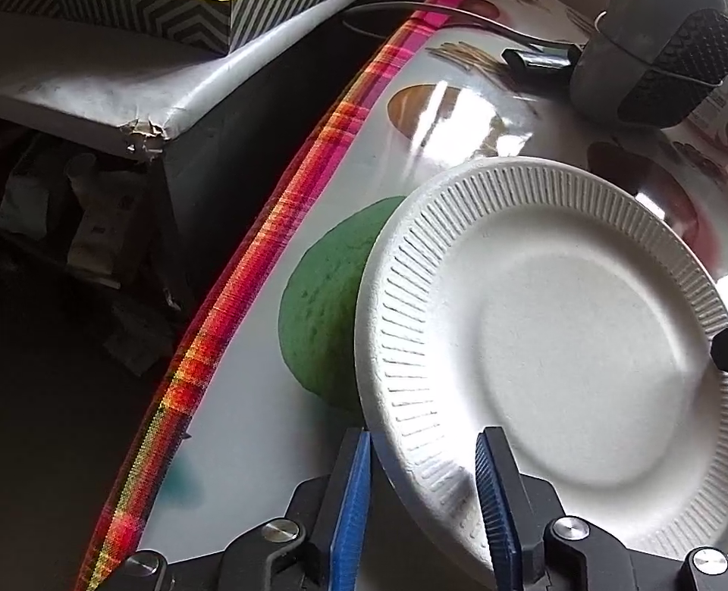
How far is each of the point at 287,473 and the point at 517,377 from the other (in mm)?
78

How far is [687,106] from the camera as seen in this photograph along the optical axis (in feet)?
0.777

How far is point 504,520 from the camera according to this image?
77 millimetres

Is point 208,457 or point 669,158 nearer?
point 208,457

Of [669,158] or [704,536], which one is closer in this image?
[704,536]

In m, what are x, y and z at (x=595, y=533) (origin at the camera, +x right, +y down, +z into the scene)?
(0.040, 0.042, 0.067)

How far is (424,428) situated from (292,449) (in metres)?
0.039

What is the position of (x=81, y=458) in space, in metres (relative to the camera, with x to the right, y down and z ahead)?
(-0.461, 0.248, 0.616)

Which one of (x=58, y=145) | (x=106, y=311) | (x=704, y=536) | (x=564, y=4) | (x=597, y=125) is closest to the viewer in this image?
(x=704, y=536)

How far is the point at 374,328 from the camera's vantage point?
0.419 feet

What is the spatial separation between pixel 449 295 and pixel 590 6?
522 mm

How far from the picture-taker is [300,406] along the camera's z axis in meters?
0.136

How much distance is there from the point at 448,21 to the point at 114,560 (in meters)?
0.359

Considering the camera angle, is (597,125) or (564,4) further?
(564,4)

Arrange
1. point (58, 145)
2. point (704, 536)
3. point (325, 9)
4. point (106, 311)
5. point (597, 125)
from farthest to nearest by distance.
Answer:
point (106, 311)
point (58, 145)
point (325, 9)
point (597, 125)
point (704, 536)

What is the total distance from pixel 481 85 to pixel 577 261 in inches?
5.30

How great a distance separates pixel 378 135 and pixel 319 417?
0.132 m

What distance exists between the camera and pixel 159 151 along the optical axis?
0.212 meters

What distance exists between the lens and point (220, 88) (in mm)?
234

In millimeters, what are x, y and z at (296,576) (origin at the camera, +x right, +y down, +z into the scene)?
(-13, 48, 69)

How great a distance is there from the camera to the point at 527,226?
169mm

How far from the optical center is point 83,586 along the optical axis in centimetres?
9.8

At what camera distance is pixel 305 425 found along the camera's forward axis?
13.3cm
